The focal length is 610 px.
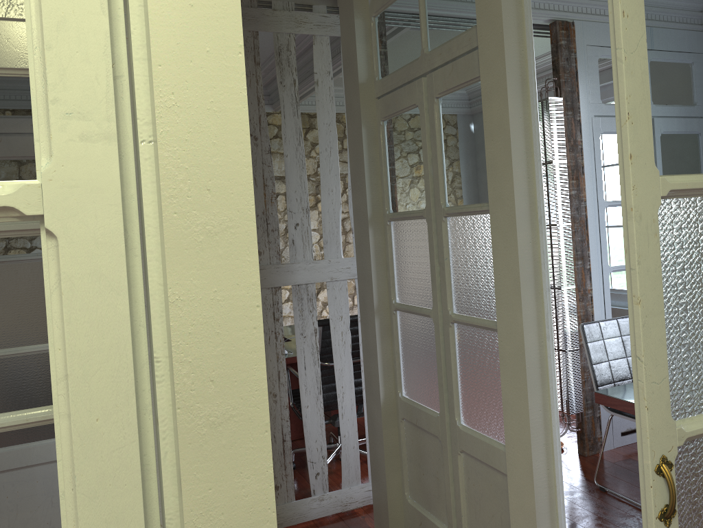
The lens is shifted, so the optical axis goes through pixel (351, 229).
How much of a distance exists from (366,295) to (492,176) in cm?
119

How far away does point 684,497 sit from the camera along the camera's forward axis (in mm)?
1071

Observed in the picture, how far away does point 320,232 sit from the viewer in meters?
6.35

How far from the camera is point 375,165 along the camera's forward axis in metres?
2.96

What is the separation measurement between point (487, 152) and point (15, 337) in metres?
2.19

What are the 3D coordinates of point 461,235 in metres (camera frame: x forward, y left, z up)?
(2.39, -0.43, -0.02)

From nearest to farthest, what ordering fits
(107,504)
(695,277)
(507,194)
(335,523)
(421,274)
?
(107,504), (695,277), (507,194), (421,274), (335,523)

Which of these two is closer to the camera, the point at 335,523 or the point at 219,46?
the point at 219,46

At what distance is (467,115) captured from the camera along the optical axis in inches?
90.2

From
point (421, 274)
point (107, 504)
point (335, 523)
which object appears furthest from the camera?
point (335, 523)

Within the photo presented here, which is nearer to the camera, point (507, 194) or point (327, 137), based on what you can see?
point (507, 194)

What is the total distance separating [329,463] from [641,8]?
3318 millimetres

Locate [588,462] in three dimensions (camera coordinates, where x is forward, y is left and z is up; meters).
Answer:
(3.79, -1.47, -1.45)

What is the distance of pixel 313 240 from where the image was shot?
6.33m

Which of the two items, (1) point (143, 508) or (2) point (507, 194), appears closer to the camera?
(1) point (143, 508)

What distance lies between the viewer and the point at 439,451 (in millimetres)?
2658

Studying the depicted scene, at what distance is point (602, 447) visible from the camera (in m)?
3.40

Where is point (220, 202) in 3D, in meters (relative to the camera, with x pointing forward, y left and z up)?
(0.66, 0.14, 0.03)

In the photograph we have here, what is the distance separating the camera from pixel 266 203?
10.4 feet

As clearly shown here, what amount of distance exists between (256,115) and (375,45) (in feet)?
2.34

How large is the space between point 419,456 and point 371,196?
1.24m

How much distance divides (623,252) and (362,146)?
2.16 m

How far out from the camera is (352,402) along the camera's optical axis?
3.35 m
